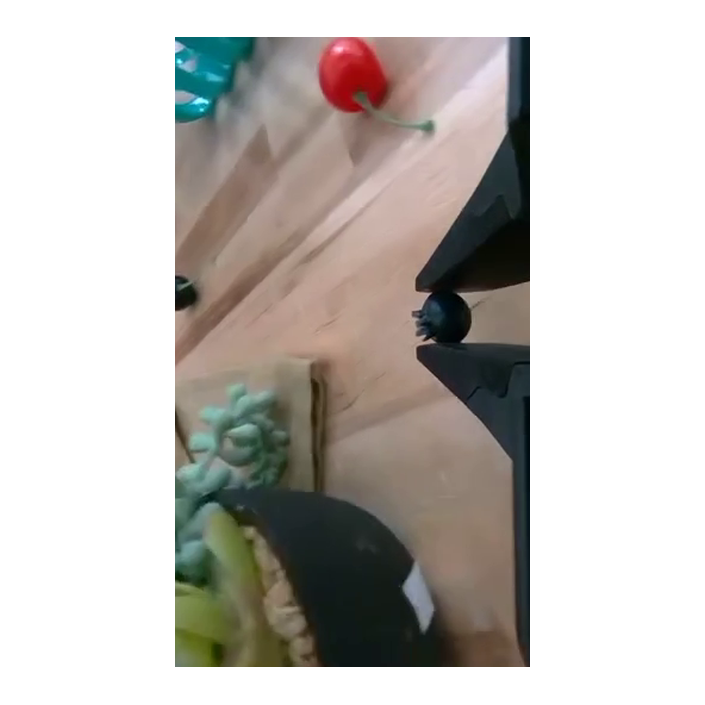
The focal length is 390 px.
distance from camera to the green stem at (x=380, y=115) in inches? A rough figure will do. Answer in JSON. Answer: {"estimate_in": 6}
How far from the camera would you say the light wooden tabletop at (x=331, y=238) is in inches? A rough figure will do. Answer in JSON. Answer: {"estimate_in": 7}
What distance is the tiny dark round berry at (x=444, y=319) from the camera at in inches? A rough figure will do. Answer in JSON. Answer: {"estimate_in": 4}
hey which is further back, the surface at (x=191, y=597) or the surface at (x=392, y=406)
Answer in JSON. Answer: {"estimate": "surface at (x=392, y=406)"}
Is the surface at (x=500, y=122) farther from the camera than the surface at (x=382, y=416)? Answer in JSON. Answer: {"estimate": false}
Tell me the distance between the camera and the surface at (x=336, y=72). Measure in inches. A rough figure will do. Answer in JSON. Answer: {"estimate_in": 6}
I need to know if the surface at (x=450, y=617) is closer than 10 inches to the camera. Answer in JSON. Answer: {"estimate": true}
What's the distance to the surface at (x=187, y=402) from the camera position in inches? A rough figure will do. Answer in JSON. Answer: {"estimate_in": 11}
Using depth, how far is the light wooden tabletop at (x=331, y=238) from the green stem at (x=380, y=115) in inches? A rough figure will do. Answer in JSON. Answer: {"estimate_in": 2}
